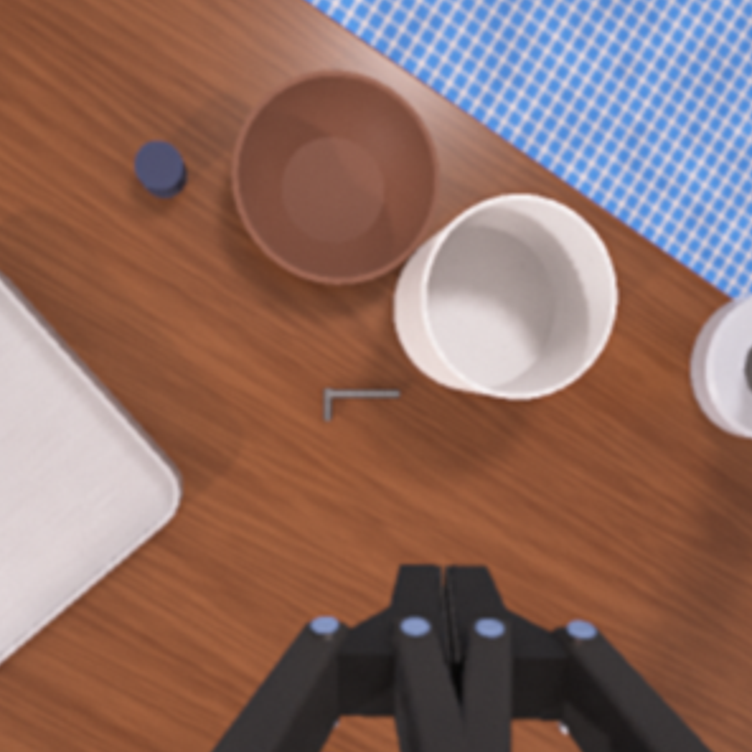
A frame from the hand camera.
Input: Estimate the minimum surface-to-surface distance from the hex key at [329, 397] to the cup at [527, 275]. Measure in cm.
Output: 1.8
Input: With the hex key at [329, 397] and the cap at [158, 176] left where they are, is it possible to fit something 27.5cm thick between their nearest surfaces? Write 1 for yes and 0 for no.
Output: 0
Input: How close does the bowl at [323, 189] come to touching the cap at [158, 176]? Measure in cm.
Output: 2.8
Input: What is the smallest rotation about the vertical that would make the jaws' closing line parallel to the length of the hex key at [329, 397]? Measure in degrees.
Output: 1
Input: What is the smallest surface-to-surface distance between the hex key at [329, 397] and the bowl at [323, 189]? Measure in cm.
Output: 6.4
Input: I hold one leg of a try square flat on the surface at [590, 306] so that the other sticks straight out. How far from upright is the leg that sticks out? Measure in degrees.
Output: 90
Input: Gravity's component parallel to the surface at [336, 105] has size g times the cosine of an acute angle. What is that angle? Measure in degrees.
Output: 38
